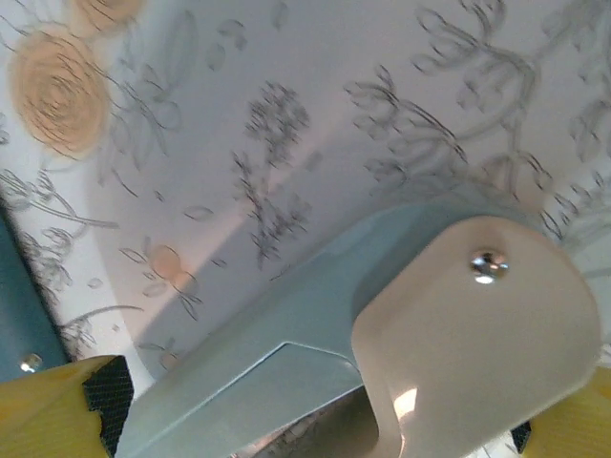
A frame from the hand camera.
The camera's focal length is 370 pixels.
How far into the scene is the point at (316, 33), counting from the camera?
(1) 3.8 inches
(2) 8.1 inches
(1)
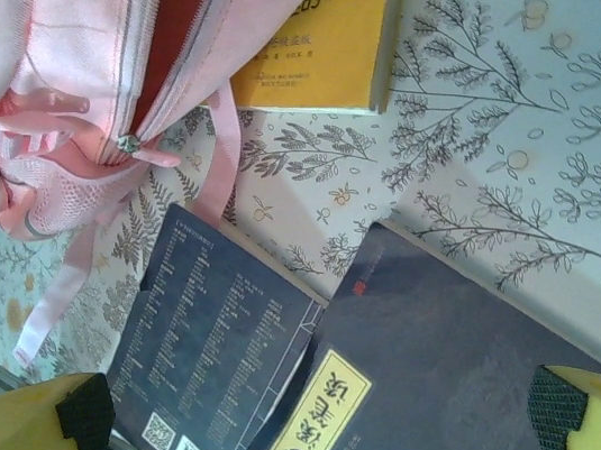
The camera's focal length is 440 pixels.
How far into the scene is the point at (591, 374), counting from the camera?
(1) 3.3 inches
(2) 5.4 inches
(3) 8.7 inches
(1)
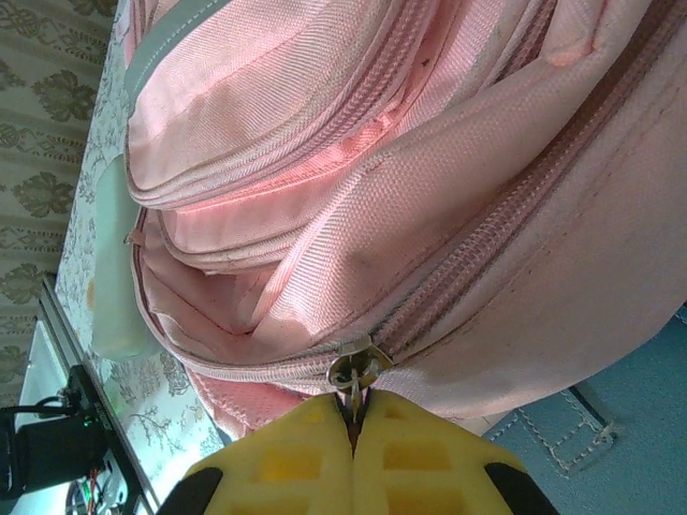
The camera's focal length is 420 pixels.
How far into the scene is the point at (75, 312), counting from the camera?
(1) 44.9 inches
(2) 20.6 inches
(2)
